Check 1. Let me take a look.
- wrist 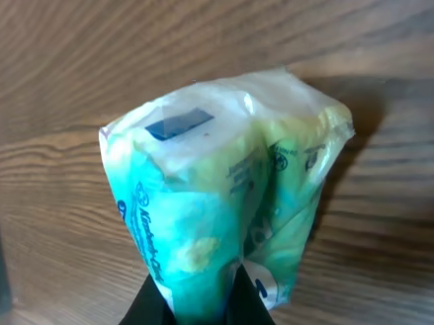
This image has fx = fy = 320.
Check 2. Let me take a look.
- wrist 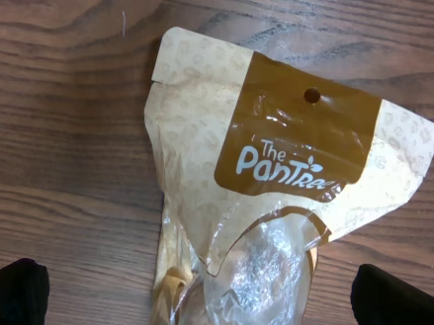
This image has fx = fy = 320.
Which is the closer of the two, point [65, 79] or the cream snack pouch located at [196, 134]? The cream snack pouch located at [196, 134]
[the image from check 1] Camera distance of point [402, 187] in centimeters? About 9.0 cm
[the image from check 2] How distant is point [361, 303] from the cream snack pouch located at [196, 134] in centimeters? About 9.3 cm
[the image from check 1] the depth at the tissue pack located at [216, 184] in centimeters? About 5.8 cm
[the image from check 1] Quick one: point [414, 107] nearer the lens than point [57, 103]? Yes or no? Yes
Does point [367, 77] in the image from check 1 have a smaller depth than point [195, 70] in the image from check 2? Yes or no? Yes
